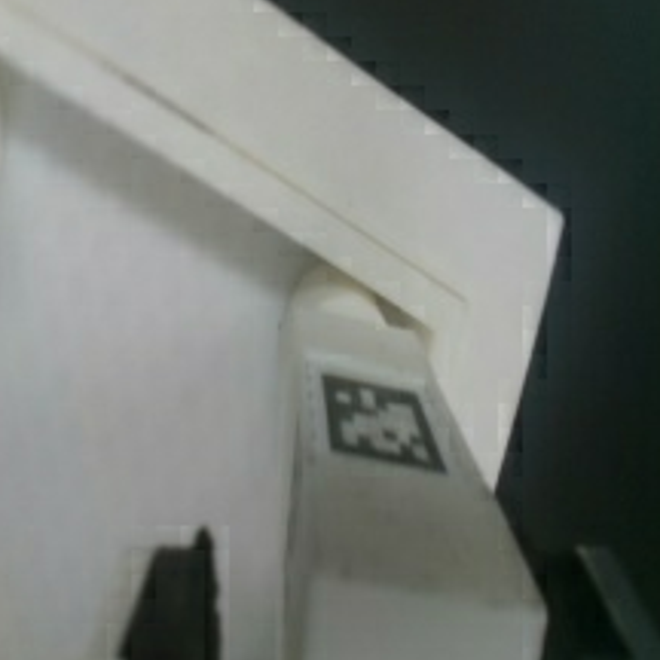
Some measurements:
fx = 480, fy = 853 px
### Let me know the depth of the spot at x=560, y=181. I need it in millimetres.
The spot at x=560, y=181 sits about 151 mm away.

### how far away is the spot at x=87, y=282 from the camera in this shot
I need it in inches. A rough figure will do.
6 in from the camera.

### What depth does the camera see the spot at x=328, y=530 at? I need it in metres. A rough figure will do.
Its depth is about 0.06 m.

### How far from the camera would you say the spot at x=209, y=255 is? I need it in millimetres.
The camera is 143 mm from the spot at x=209, y=255.

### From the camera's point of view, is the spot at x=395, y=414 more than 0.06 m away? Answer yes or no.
yes

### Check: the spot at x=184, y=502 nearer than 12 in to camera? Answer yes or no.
yes

